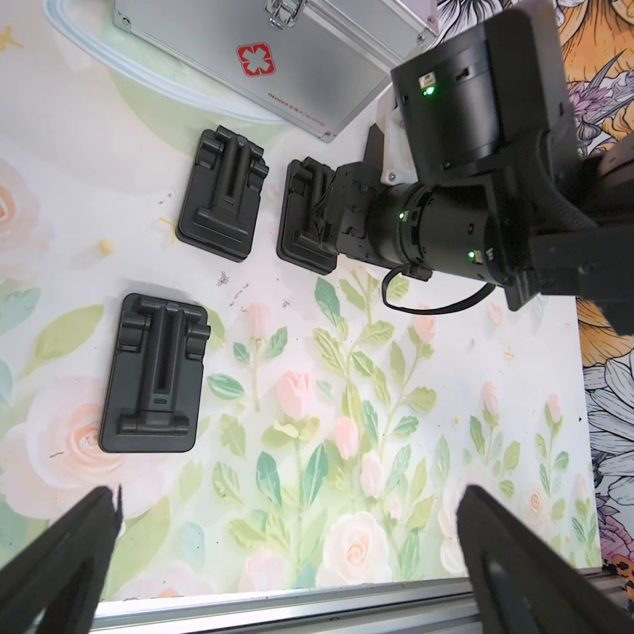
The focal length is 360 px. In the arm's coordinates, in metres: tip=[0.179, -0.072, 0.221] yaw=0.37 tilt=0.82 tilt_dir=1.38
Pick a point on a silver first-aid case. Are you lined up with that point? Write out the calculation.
Silver first-aid case: pixel (307, 56)
Where the gripper would land if lowered vertically: (160, 430)
Gap right in the image ≈ 0.108 m
Gap up in the image ≈ 0.319 m
Image right, in the arm's axes = (cos(yaw), sin(yaw)) = (cos(0.37), sin(0.37)) = (0.932, 0.362)
Image up, in the arm's axes = (-sin(yaw), cos(yaw)) = (-0.362, 0.932)
Move = gap right × image right + gap up × image up = 0.108 × (0.932, 0.362) + 0.319 × (-0.362, 0.932) = (-0.015, 0.336) m
Goal = tip + move = (0.179, -0.072) + (-0.015, 0.336) = (0.164, 0.264) m
Length of the move = √((-0.015)² + 0.336²) = 0.336 m
Lined up (within 0.02 m)? 0.336 ≥ 0.02, so no
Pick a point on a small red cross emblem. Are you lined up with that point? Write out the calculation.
Small red cross emblem: pixel (254, 54)
Where the gripper would land if lowered vertically: (160, 430)
Gap right in the image ≈ 0.064 m
Gap up in the image ≈ 0.323 m
Image right, in the arm's axes = (cos(yaw), sin(yaw)) = (cos(0.37), sin(0.37)) = (0.932, 0.362)
Image up, in the arm's axes = (-sin(yaw), cos(yaw)) = (-0.362, 0.932)
Move = gap right × image right + gap up × image up = 0.064 × (0.932, 0.362) + 0.323 × (-0.362, 0.932) = (-0.057, 0.324) m
Goal = tip + move = (0.179, -0.072) + (-0.057, 0.324) = (0.122, 0.252) m
Length of the move = √((-0.057)² + 0.324²) = 0.329 m
Lined up (within 0.02 m)? 0.329 ≥ 0.02, so no
